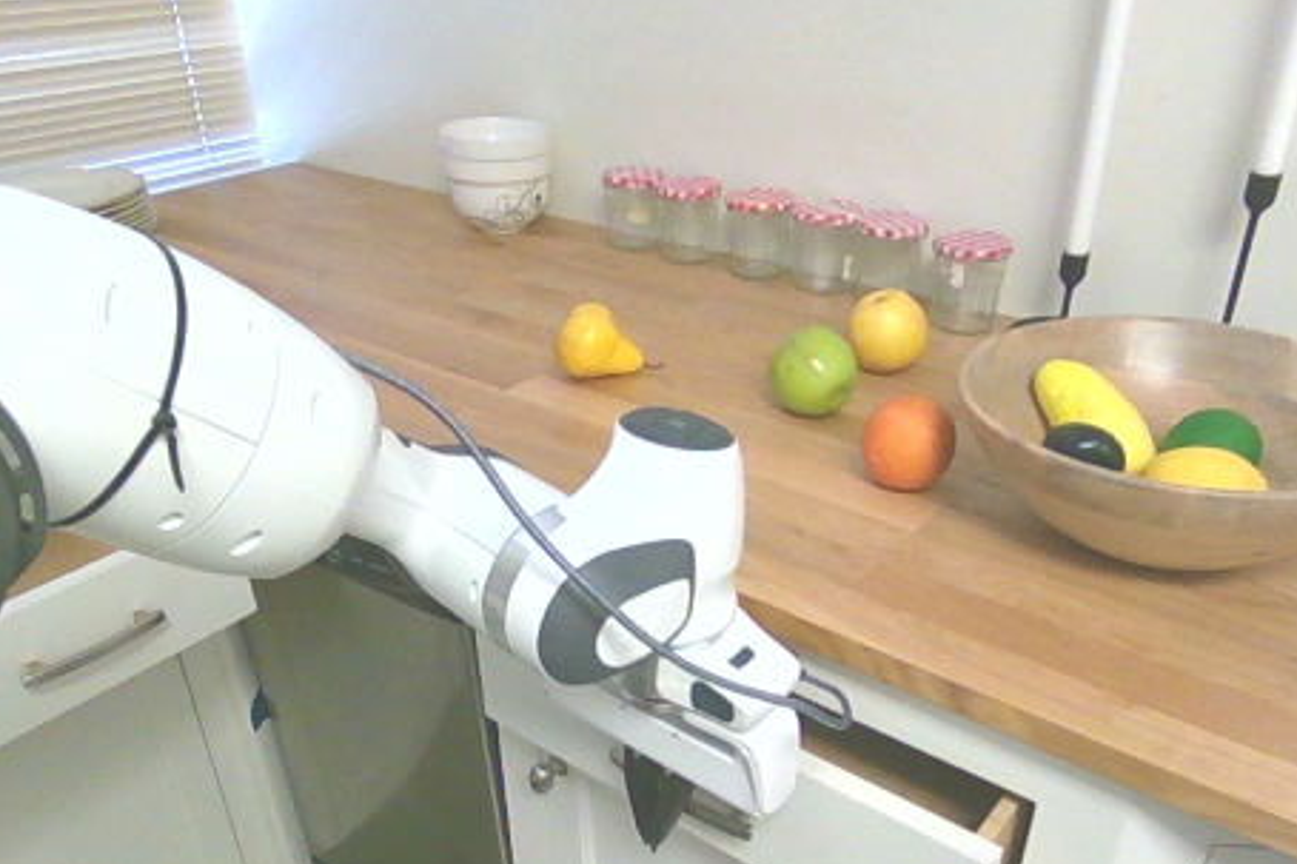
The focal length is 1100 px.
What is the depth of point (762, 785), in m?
0.69
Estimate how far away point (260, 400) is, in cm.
37.6
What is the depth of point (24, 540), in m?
0.31
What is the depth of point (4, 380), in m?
0.32
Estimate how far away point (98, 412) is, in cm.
33.8
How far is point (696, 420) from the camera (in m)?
0.62
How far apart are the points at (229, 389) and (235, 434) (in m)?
0.01
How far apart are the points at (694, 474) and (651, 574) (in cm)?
6.5
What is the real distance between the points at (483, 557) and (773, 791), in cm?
24.3
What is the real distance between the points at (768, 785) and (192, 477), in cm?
42.9
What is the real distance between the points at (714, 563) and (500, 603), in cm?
13.2
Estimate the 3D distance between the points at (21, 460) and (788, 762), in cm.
49.6
